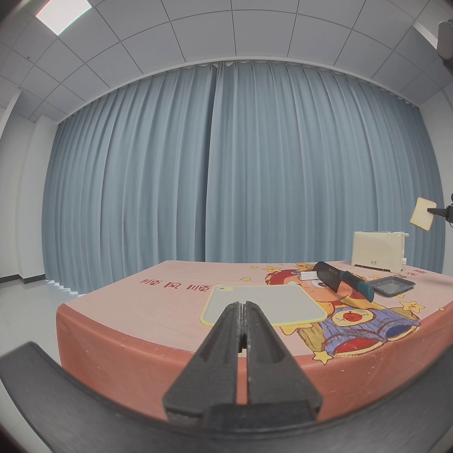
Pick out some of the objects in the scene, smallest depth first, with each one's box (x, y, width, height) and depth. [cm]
white cutting board: [201, 285, 125, 41], 31.4 cm
black cleaver knife: [313, 261, 61, 41], 38.7 cm
blue curtain: [42, 62, 402, 231], 122.7 cm

